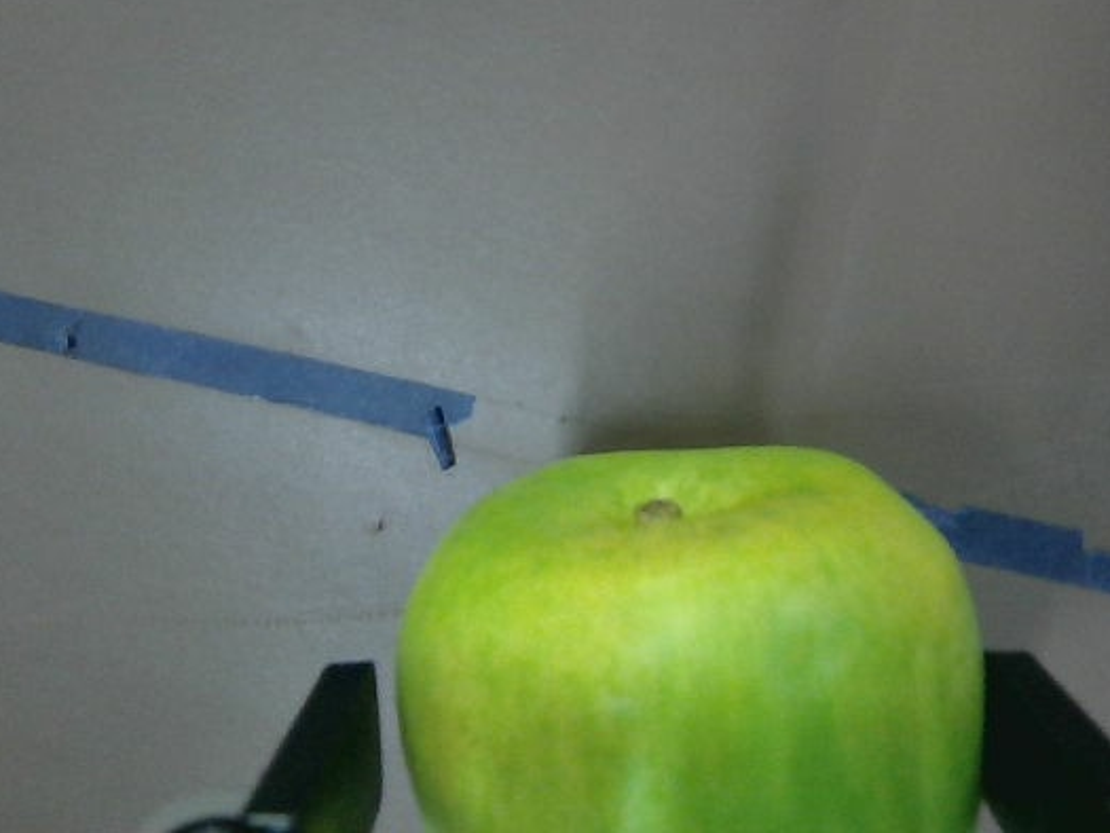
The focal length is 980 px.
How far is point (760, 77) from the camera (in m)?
0.167
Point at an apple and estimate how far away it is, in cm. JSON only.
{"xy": [690, 641], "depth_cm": 12.5}
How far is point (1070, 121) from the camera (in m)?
0.161
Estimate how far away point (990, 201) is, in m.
0.165
